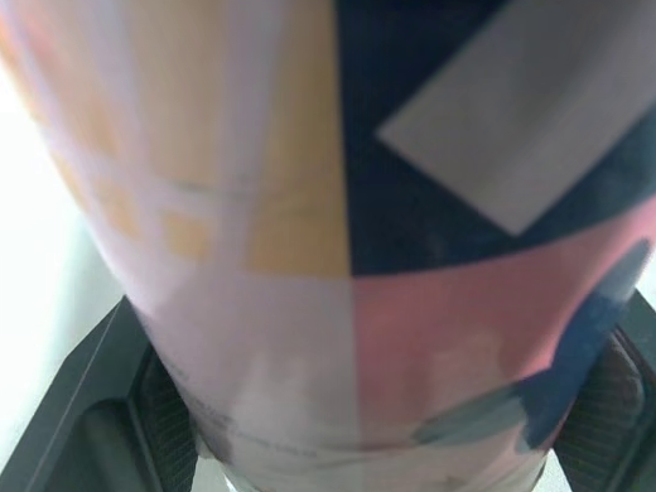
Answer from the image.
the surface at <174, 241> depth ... 5 centimeters
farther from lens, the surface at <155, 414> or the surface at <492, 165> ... the surface at <155, 414>
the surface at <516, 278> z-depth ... 5 centimeters
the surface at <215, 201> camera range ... 4 centimeters
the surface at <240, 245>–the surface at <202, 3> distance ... 2 centimeters
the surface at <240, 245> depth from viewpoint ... 5 centimeters
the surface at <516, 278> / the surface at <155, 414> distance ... 5 centimeters
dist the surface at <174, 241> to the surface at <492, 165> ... 3 centimeters
